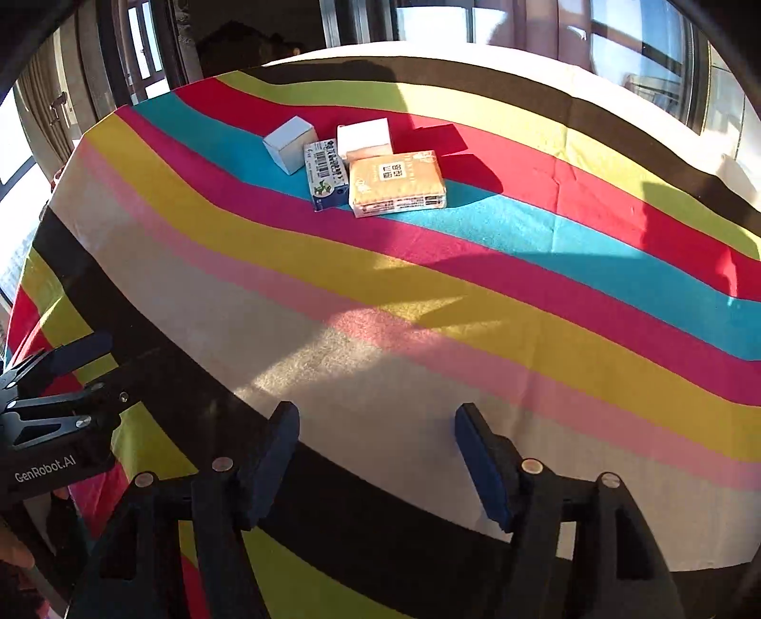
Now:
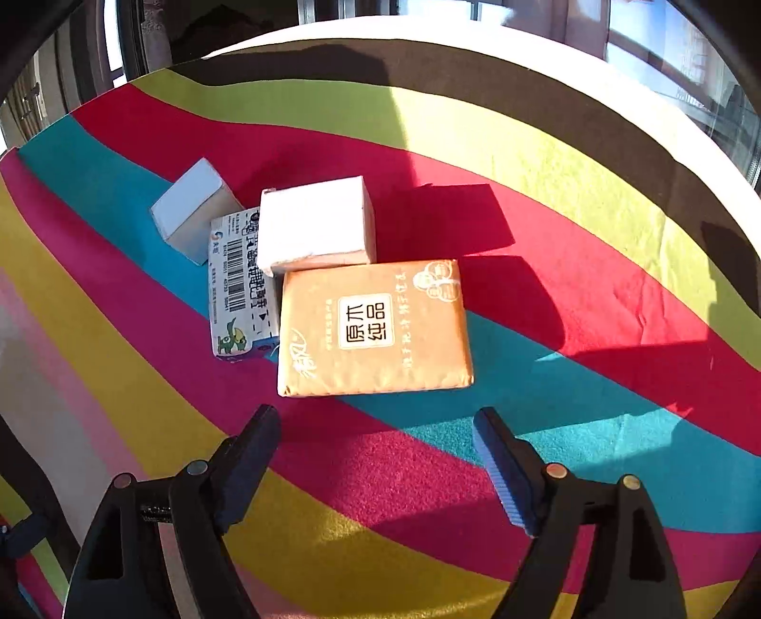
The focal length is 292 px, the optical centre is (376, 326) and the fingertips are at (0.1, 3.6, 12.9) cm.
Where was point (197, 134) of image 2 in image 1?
[272, 112]
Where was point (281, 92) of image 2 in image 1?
[328, 87]
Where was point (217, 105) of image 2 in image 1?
[283, 96]
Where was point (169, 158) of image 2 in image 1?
[256, 124]
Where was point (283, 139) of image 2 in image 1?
[333, 113]
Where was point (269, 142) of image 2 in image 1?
[324, 115]
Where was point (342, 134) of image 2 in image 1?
[369, 107]
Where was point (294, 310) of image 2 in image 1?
[357, 171]
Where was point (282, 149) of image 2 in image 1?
[333, 118]
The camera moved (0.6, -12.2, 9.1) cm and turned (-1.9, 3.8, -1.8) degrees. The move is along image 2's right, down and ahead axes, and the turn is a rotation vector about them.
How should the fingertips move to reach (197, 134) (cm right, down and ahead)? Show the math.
In image 1: (272, 112)
Lens distortion: too large to triangulate
Estimated depth ≈ 15.7 cm
Right of the camera ≈ -13.9 cm
Down from the camera ≈ -14.8 cm
Offset = (right, down, depth) - fingertips = (-13.9, -14.8, 15.7) - (0.1, 3.6, 12.9) = (-14.0, -18.4, 2.8) cm
If I closed now, would that point be between the fingertips? no
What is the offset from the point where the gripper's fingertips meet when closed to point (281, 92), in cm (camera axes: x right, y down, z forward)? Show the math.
In image 1: (328, 87)
Lens distortion: too large to triangulate
Estimated depth ≈ 14.2 cm
Right of the camera ≈ -6.4 cm
Down from the camera ≈ -15.8 cm
Offset = (right, down, depth) - fingertips = (-6.4, -15.8, 14.2) - (0.1, 3.6, 12.9) = (-6.5, -19.4, 1.3) cm
If I closed now, would that point be between the fingertips? no
